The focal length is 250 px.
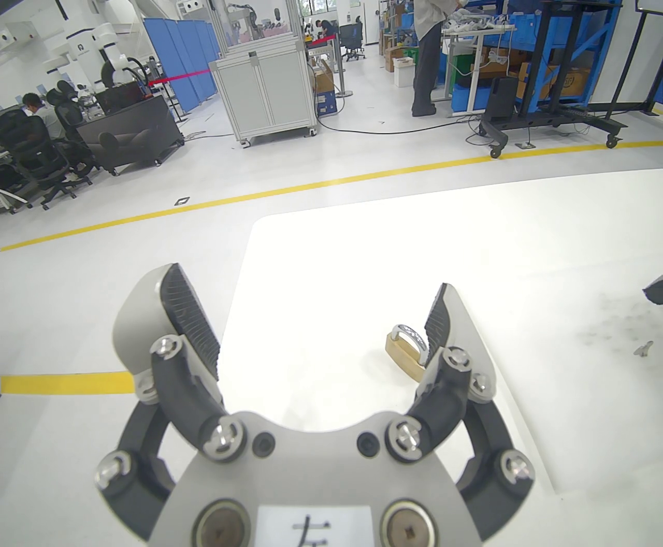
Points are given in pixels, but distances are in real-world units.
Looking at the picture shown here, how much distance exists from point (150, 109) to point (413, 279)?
4175 millimetres

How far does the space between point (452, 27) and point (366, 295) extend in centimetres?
318.2

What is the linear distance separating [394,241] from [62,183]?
441.4 cm

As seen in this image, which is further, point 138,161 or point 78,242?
point 138,161

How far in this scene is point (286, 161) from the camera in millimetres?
2514

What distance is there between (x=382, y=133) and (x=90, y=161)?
12.881 ft

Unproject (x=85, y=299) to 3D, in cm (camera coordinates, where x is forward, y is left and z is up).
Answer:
(154.6, 155.4, -16.7)

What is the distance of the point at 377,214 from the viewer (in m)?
0.426

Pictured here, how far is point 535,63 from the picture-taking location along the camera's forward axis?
5.093 ft

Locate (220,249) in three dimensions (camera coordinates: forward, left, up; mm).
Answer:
(1657, 685, 167)

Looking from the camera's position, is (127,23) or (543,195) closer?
(543,195)

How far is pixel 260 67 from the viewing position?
8.282 feet

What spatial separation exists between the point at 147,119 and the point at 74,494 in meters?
3.793

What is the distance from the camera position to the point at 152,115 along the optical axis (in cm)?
307.1

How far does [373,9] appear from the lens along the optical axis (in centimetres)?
561.4

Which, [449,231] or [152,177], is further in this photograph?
[152,177]

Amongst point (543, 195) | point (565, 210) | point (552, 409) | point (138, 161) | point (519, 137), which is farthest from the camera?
point (138, 161)

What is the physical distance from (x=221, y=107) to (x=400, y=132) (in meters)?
4.534

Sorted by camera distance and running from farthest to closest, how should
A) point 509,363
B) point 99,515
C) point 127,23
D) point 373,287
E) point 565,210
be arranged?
point 127,23, point 99,515, point 565,210, point 373,287, point 509,363

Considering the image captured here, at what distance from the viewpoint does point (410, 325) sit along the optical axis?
0.911 feet

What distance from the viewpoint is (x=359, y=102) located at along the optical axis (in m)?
3.564

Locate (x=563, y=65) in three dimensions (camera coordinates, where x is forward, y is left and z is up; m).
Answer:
(1.571, -1.756, 1.522)

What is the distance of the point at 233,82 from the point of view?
8.585ft
